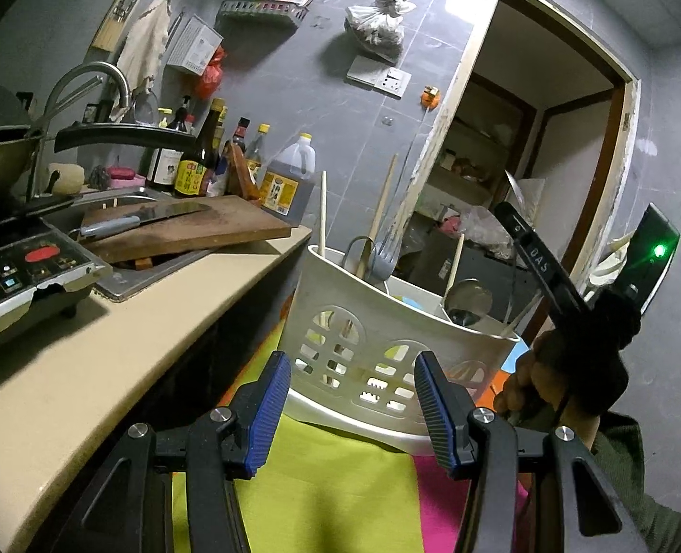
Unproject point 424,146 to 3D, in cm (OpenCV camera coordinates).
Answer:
(23.9, -37.7, 76.2)

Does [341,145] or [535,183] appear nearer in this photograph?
[341,145]

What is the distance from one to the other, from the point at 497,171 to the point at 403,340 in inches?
88.07

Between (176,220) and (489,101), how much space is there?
90.53 inches

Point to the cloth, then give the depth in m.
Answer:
(329, 505), 0.148 m

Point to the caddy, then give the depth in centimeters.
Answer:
(386, 342), 19.0 centimeters

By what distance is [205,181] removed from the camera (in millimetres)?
661

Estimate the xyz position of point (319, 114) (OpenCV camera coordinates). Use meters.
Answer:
(-0.063, -0.467, 0.752)

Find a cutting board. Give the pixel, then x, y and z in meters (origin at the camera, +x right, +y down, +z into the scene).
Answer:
[195,230], at (-0.231, -0.074, 0.422)

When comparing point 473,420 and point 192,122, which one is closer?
point 473,420

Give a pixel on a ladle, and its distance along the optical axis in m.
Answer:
(467, 300), 0.231 m

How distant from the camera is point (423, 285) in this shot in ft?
4.97

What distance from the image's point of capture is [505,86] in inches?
63.76

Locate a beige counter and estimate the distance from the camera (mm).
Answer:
[110,342], 188 mm

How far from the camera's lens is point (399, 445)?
212 millimetres

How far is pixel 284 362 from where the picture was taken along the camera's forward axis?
0.12 metres

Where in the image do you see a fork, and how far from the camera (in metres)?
[386, 258], 0.252 metres

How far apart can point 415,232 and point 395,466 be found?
198.1cm

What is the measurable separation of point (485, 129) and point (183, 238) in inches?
87.69

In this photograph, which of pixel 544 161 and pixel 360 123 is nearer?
pixel 360 123

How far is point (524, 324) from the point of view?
125.3 centimetres

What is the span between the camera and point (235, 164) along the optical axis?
0.63 meters

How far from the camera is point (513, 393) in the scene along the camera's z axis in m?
0.16
